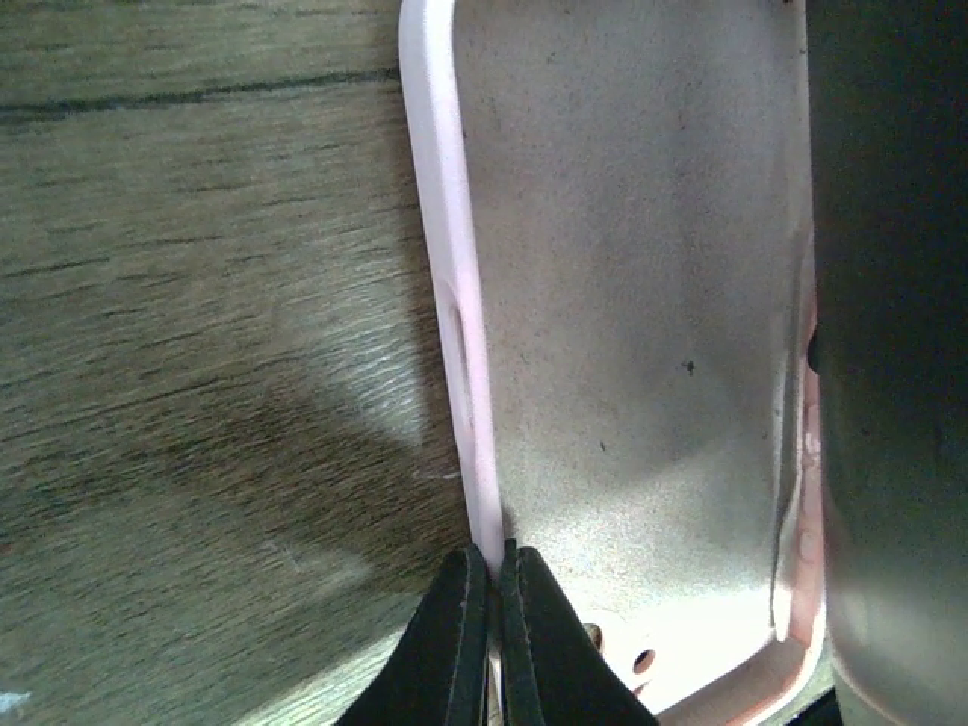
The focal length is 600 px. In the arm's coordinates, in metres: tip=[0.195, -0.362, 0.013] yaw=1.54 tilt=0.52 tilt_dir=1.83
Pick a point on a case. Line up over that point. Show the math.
Case: at (634, 303)
Spot straight below the gripper: (475, 563)
Error right in the image: about 0.031 m
Error up in the image: about 0.042 m
Image right, in the arm's axes = (cos(yaw), sin(yaw)) = (cos(1.54), sin(1.54)) = (0.031, 1.000)
Image up, in the arm's axes = (-sin(yaw), cos(yaw)) = (-1.000, 0.031)
Move = error right * image right + error up * image up = 0.031 * (0.031, 1.000) + 0.042 * (-1.000, 0.031) = (-0.041, 0.032) m
New position = tip + move = (0.195, -0.362) + (-0.041, 0.032) = (0.154, -0.330) m
Distance to move = sqrt((-0.041)^2 + 0.032^2) = 0.052 m
Lined up before the move (within 0.02 m)? 0.052 >= 0.02, so no
